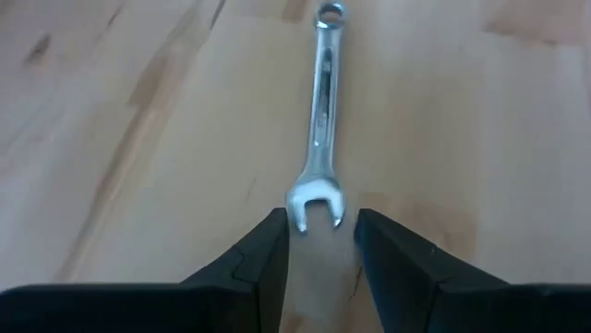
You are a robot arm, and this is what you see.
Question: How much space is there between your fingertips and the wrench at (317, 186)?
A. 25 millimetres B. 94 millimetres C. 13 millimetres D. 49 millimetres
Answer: C. 13 millimetres

